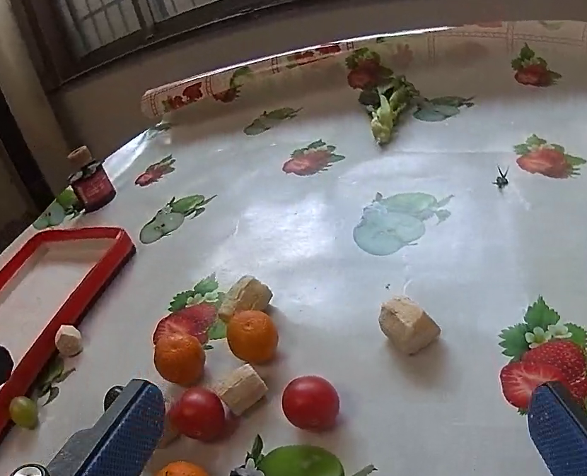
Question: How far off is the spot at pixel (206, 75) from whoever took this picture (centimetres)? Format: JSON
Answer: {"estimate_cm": 69}

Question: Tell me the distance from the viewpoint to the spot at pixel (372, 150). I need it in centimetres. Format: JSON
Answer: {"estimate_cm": 48}

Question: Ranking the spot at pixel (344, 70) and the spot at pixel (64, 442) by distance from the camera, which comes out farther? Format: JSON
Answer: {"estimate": "spot at pixel (344, 70)"}

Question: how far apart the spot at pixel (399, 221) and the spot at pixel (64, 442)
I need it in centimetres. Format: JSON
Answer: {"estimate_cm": 33}

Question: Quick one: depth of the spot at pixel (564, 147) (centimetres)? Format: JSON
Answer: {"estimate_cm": 39}

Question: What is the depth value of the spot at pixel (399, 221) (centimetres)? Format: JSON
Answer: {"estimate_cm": 36}

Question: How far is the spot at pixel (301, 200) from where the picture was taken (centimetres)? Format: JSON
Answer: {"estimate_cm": 43}

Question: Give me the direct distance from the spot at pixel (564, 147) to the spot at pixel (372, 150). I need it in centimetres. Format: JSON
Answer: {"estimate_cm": 22}

